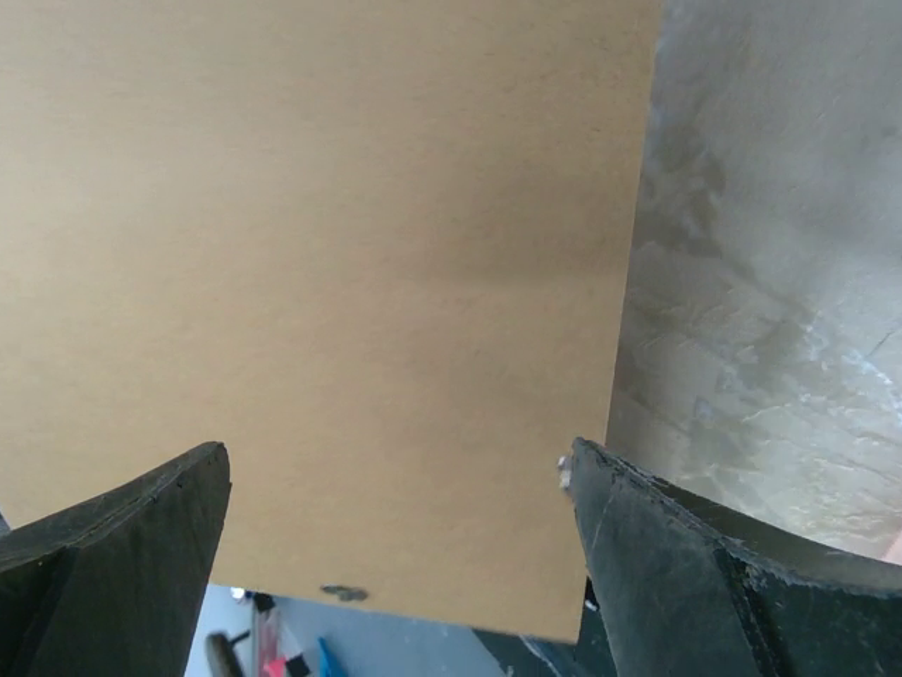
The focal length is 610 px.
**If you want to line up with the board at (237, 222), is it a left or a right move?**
left

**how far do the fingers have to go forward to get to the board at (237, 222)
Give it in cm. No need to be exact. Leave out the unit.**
8

